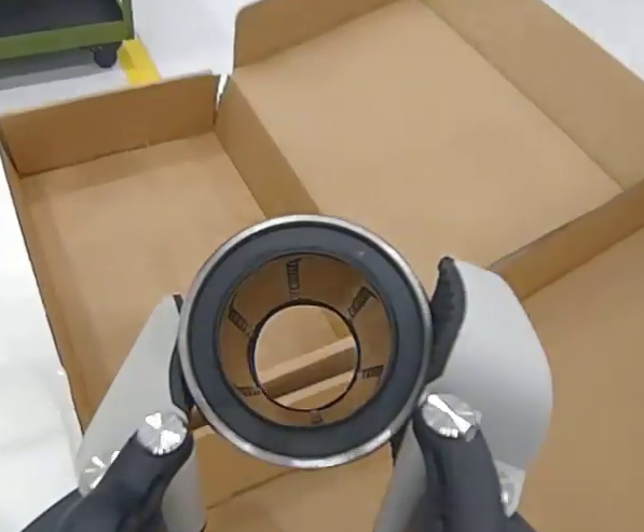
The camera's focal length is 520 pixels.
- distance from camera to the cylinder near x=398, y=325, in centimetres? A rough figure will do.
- Estimated at 11 centimetres.
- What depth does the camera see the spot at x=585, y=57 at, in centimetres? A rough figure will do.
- Looks like 42 centimetres.
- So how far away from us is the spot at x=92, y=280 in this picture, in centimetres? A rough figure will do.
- I'd say 42 centimetres.
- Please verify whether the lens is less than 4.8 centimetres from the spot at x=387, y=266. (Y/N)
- N.
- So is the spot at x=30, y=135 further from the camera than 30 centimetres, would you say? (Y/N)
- Y.
